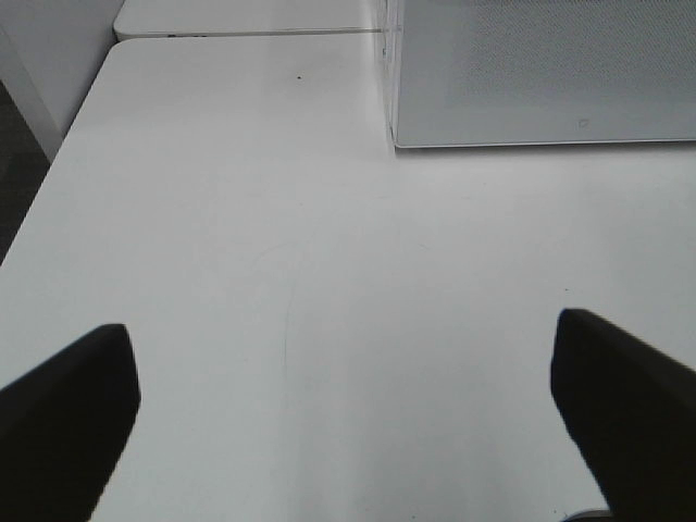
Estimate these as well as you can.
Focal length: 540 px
Tell me the distance from the viewpoint to the spot at <397, 74>. I need it in inches. Roughly is fine. -> 19
Need to know how much deeper the spot at <338, 70> is than the spot at <268, 181>. I need it in inches. Roughly is fine. -> 5
how far the spot at <331, 222> from the spot at <338, 70>
I need it in inches. Roughly is fine. -> 10
As seen in the photo, which lies farther from the camera: the spot at <672, 310> or the spot at <331, 222>? -> spot at <331, 222>
From the spot at <467, 494>, how far is the spot at <397, 74>? I need it in inches. Roughly is fine. -> 13
Tell me the distance from the camera to the spot at <467, 494>. I need it in inches. Roughly is fine. -> 13
How far would I have to move to get from the spot at <268, 181> to the spot at <394, 188> in a straight line? I need it in inches. Roughly is fine. -> 5
